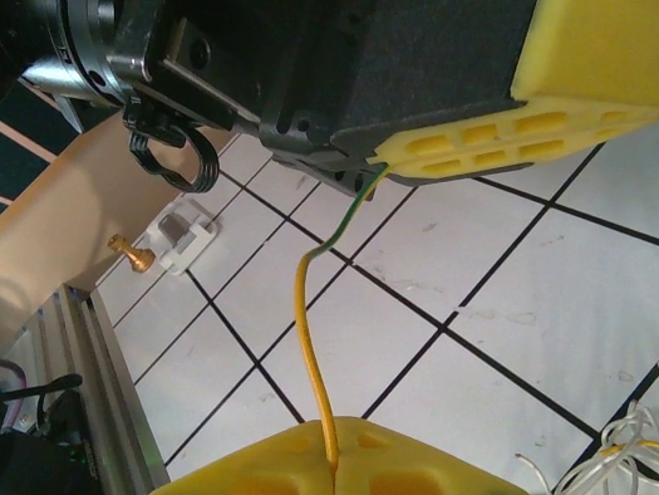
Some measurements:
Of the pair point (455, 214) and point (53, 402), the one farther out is point (53, 402).
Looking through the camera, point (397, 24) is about 9.9 cm away.
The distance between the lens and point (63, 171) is 59.2 cm.
